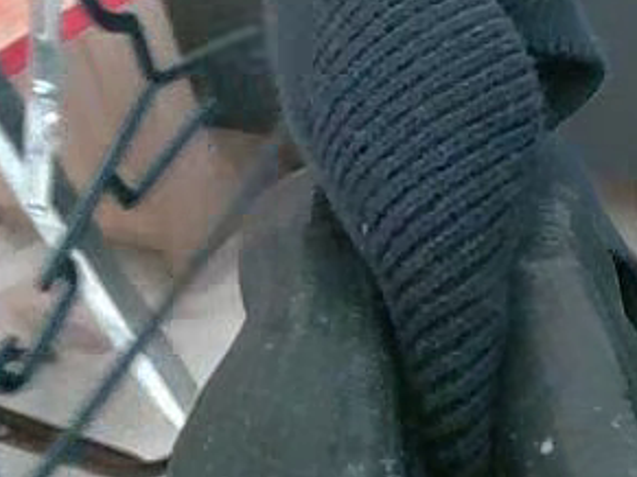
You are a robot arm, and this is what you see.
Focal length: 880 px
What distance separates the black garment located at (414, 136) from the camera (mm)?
Approximately 65 millimeters.
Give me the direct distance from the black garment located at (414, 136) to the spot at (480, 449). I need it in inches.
Approximately 0.9 inches.
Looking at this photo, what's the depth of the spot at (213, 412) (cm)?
Approximately 6.5 centimeters.
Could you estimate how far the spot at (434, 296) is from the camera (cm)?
Approximately 6.5 centimeters.
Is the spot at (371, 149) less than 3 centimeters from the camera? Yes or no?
No.
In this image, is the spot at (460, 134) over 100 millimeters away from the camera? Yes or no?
No.
